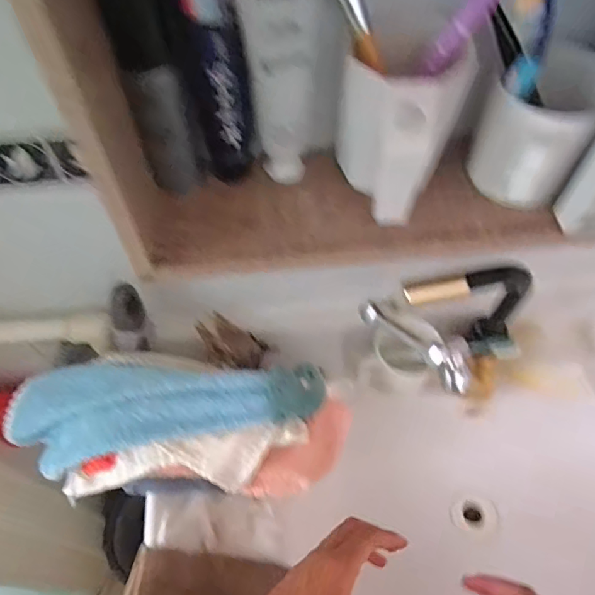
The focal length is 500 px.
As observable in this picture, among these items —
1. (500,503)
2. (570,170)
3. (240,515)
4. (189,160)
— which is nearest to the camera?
(570,170)

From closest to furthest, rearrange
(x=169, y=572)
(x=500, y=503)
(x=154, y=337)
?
(x=169, y=572)
(x=154, y=337)
(x=500, y=503)

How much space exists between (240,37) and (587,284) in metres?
0.559

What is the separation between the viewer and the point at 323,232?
0.373 meters

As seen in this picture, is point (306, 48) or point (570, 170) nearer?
point (306, 48)

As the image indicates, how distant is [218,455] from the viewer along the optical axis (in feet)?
1.672

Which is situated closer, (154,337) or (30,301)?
(154,337)

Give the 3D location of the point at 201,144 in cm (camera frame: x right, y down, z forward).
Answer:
(-7.3, -11.4, 37.8)

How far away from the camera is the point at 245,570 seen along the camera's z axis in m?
0.505

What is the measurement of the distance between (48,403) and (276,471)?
0.807 ft

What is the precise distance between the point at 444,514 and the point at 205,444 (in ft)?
1.149

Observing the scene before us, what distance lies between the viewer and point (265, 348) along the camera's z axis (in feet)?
1.955

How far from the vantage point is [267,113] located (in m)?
0.349

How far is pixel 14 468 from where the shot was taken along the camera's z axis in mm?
764

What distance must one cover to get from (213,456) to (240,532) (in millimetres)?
104

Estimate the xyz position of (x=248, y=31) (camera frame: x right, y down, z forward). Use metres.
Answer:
(-0.030, -0.158, 0.306)

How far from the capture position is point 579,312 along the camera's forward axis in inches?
26.69

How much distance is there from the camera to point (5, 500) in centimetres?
75.4

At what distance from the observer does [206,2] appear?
290mm

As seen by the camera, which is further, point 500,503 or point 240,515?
point 500,503

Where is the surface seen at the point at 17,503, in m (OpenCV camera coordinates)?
(-0.457, 0.337, 0.776)

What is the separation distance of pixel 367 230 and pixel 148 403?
0.910 ft

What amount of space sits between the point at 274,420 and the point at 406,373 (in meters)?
0.198
